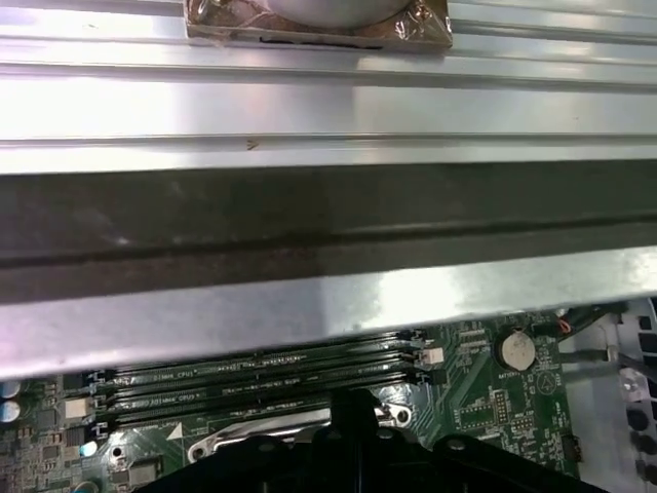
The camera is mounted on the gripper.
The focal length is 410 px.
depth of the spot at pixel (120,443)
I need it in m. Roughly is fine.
Roughly 0.17 m.
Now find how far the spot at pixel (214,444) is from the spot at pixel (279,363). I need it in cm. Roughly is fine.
Roughly 4 cm.
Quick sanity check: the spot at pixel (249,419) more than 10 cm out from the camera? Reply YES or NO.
YES.
